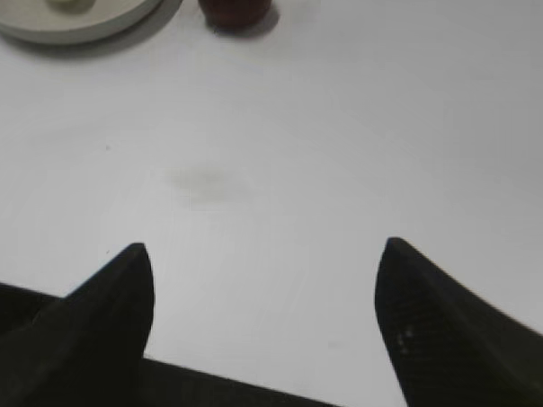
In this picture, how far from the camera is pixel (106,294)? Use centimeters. 9.1
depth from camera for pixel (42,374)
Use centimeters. 6.7
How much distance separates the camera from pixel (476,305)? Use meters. 0.087
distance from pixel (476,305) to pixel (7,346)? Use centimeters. 8.4
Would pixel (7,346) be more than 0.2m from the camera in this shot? No.
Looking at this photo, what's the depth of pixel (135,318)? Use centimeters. 10.5
